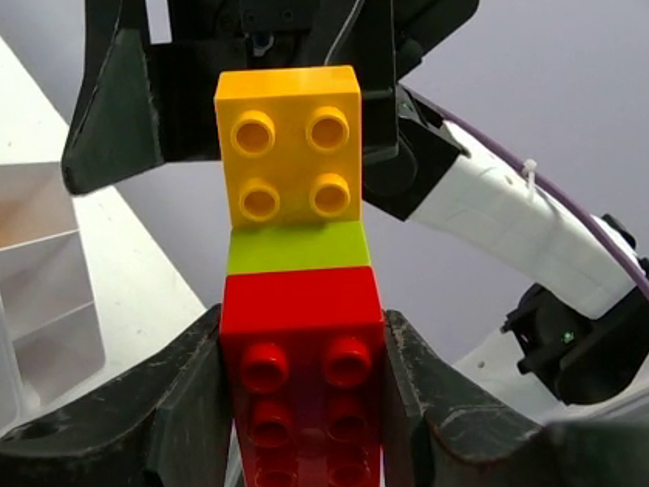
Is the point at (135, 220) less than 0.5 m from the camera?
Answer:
No
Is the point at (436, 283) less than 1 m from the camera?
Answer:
Yes
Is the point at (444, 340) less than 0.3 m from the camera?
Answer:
No
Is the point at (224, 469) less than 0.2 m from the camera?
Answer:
Yes
